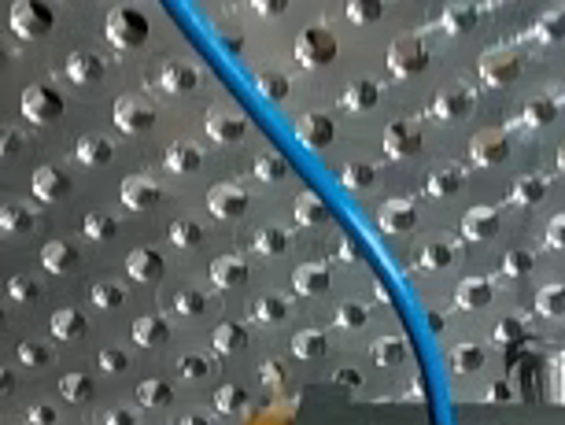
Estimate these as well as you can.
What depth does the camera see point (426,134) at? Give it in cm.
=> 25.4 cm
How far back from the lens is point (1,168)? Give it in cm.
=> 27.6 cm
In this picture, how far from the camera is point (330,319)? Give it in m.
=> 0.282 m
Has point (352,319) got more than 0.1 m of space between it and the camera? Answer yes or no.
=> yes
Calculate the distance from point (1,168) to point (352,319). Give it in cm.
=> 9.1 cm
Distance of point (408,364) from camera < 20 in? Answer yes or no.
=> yes
